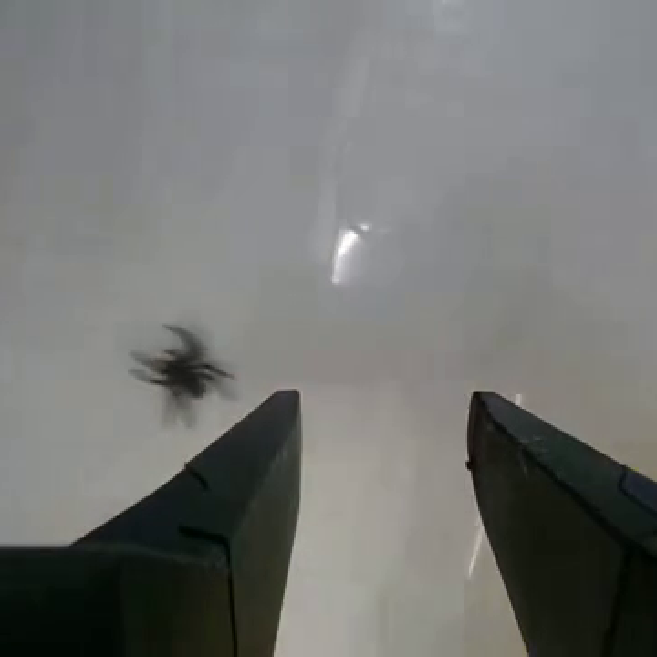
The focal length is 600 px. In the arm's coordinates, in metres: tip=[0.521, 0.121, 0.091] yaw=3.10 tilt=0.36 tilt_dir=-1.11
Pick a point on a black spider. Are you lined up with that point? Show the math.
Black spider: pixel (181, 371)
Spot straight below the gripper: (422, 374)
Gap right in the image ≈ -0.080 m
Gap up in the image ≈ 0.000 m
Image right, in the arm's axes = (cos(yaw), sin(yaw)) = (cos(3.10), sin(3.10)) = (-0.999, 0.042)
Image up, in the arm's axes = (-sin(yaw), cos(yaw)) = (-0.042, -0.999)
Move = gap right × image right + gap up × image up = -0.080 × (-0.999, 0.042) + 0.000 × (-0.042, -0.999) = (0.080, -0.003) m
New position = tip + move = (0.521, 0.121) + (0.080, -0.003) = (0.601, 0.118) m
Distance to move = √(0.080² + (-0.003)²) = 0.080 m
Lined up (within 0.02 m)? 0.080 ≥ 0.02, so no
